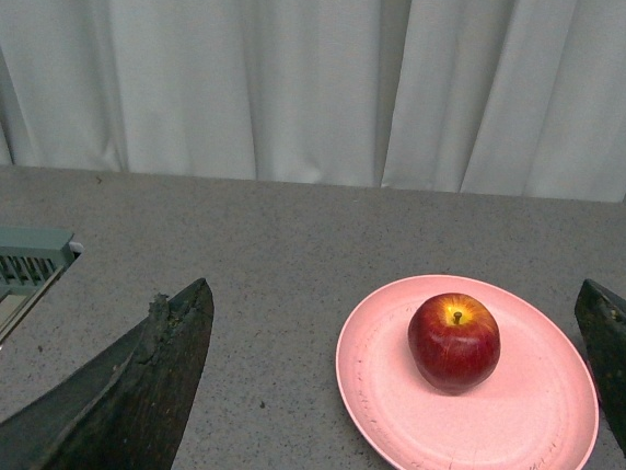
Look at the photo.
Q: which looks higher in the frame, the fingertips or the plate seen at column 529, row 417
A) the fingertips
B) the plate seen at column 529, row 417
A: A) the fingertips
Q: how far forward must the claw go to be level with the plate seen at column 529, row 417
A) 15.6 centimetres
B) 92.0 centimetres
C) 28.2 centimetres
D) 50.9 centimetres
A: A) 15.6 centimetres
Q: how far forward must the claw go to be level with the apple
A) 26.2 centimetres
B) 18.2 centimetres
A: B) 18.2 centimetres
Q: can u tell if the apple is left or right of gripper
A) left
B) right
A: B) right
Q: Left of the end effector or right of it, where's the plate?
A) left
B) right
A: B) right
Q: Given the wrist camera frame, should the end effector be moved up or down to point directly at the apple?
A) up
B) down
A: B) down
